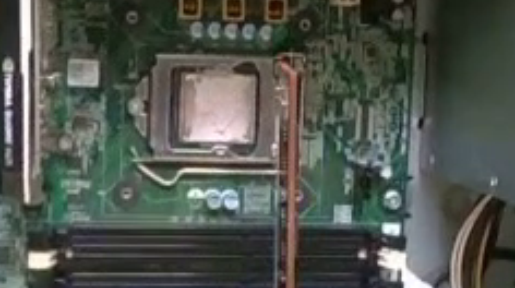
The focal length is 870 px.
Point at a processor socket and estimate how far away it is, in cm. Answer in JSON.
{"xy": [208, 105], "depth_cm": 36.8}
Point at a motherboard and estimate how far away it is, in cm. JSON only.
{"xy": [68, 20], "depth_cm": 36.3}
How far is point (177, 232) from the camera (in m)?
0.37
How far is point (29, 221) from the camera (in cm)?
36.6
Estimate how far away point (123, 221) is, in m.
0.37
